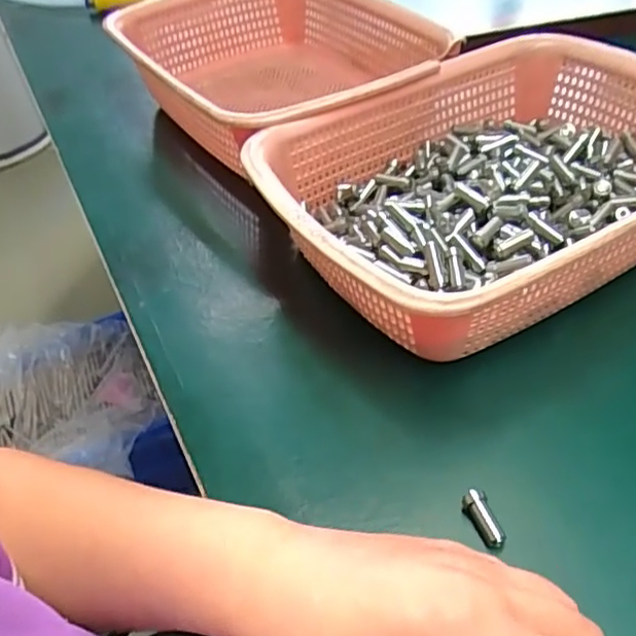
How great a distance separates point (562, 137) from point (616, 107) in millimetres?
44

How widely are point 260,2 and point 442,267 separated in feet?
1.429

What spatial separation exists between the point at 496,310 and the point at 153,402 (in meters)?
0.808

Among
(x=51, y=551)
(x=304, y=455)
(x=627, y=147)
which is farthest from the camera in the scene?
(x=627, y=147)

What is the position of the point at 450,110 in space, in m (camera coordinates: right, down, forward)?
(0.102, -0.158, 0.496)

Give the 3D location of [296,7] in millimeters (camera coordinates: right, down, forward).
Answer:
(-20, -311, 669)

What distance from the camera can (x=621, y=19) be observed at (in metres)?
0.647

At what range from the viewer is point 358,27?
0.638 m

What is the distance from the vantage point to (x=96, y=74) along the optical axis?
0.739m

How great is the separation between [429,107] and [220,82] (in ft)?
0.963

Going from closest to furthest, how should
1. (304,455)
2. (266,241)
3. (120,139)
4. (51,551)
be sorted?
(51,551) → (304,455) → (266,241) → (120,139)

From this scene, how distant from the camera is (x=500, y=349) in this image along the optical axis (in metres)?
0.369

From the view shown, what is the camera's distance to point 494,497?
30.1 centimetres

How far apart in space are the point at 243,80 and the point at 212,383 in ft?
1.360

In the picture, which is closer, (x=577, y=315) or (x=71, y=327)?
(x=577, y=315)

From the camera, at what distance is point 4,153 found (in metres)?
2.321

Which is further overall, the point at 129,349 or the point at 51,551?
the point at 129,349

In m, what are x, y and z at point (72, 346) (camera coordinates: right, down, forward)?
(-0.446, 0.053, 1.212)

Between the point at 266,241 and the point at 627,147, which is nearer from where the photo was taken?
the point at 627,147

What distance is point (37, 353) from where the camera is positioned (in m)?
1.199

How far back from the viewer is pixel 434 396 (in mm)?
351

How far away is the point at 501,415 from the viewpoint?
33.4cm

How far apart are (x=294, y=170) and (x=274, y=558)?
11.44 inches
